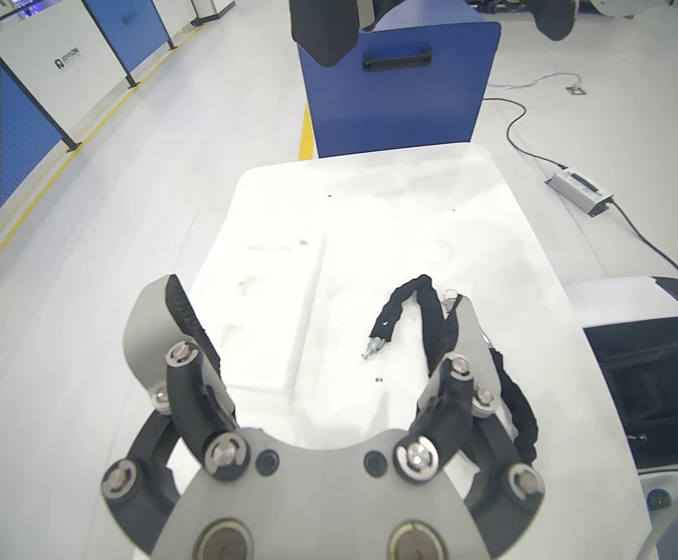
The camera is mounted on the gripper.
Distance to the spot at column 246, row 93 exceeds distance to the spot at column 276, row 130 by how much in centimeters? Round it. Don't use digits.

forty-six centimetres

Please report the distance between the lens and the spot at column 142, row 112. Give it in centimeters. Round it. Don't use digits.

two hundred sixty-seven centimetres

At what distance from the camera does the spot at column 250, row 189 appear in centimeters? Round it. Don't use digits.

sixty-two centimetres

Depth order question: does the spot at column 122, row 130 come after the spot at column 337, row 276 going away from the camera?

yes

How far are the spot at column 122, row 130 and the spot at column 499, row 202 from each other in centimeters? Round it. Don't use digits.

three hundred forty-eight centimetres

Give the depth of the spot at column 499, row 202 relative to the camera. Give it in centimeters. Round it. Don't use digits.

forty-seven centimetres

